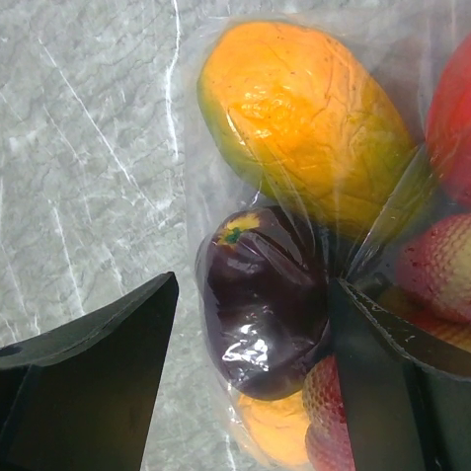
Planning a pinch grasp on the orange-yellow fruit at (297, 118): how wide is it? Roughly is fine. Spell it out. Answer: Eight centimetres
